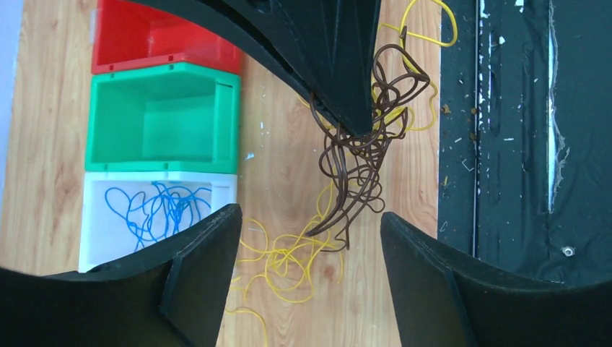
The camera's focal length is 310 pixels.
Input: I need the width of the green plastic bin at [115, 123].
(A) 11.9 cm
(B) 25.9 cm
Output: (A) 11.9 cm
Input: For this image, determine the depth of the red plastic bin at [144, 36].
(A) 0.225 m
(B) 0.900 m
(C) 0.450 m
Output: (C) 0.450 m
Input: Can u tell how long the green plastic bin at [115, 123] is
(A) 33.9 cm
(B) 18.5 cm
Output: (B) 18.5 cm
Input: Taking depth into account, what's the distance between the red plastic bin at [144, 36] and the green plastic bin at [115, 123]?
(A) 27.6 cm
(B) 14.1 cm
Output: (B) 14.1 cm
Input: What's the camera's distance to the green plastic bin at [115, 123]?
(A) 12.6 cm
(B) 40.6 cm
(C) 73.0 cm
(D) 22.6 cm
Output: (B) 40.6 cm
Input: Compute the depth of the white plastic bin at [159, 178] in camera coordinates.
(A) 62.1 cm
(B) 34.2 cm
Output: (B) 34.2 cm
